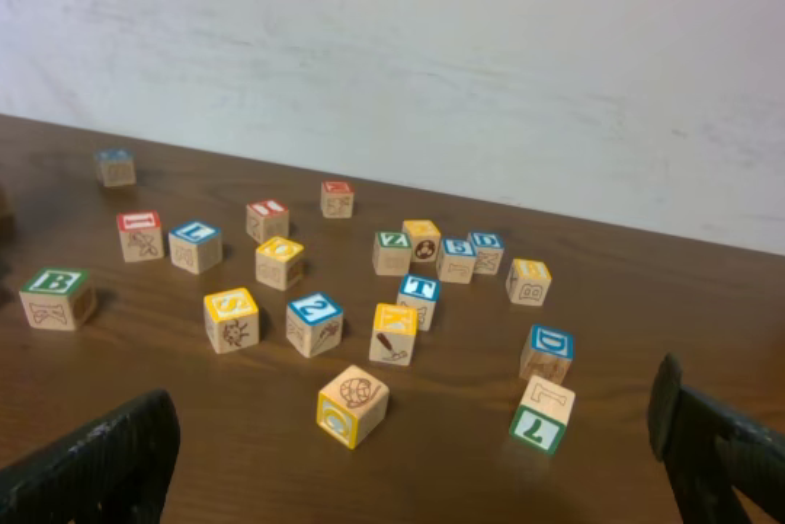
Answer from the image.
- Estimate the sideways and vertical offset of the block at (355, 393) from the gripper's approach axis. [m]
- You'd move 0.033 m left and 0.113 m down.
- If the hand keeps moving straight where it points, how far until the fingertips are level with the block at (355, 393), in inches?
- About 5.7 in.
